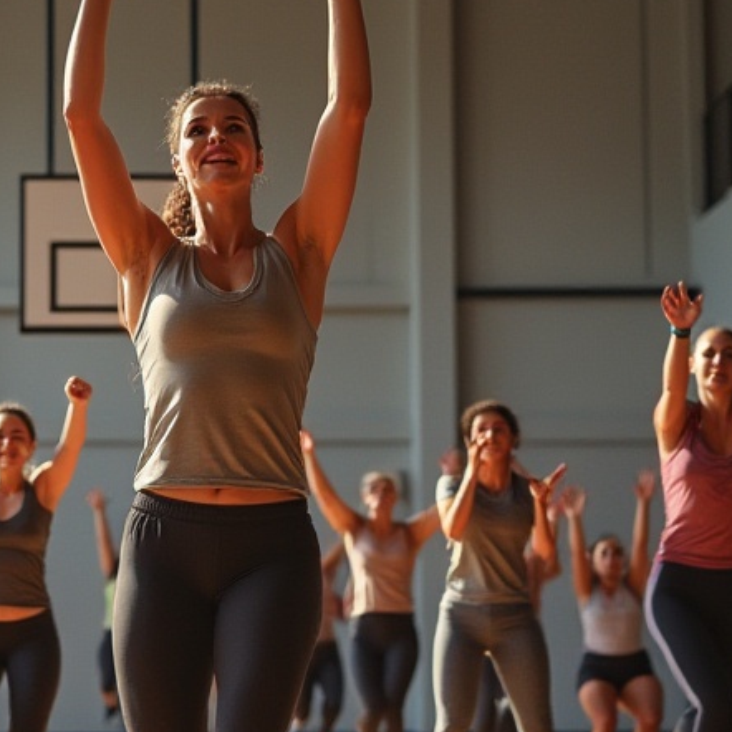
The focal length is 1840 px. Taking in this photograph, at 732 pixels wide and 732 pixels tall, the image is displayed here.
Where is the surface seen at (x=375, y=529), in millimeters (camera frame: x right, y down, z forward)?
(41, 752, 8500)

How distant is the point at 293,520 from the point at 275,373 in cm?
26

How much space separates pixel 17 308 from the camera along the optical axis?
14.2 m

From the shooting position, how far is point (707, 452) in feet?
18.5

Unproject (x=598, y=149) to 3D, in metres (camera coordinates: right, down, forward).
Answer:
(1.80, -1.67, 14.57)

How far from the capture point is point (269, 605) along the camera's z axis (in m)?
3.04

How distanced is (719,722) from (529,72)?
981 cm

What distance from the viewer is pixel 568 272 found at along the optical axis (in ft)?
47.4

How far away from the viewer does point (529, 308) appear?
14.4 meters

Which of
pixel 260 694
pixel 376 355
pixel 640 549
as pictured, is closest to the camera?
pixel 260 694

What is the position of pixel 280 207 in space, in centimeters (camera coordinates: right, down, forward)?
(-67, -123, 1436)

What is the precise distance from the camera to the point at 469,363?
14.3 metres

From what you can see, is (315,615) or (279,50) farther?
(279,50)

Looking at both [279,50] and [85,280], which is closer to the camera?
[85,280]

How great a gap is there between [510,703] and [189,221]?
2975 mm

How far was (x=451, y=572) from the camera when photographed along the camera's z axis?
20.5ft

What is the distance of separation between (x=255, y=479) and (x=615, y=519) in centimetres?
1139

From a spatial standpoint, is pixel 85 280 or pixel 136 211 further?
pixel 85 280

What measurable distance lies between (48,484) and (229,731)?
322 centimetres

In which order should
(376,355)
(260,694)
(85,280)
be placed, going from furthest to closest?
(376,355)
(85,280)
(260,694)

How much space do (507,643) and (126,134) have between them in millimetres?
8993

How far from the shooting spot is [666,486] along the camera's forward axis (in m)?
5.73

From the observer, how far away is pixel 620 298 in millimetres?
14437
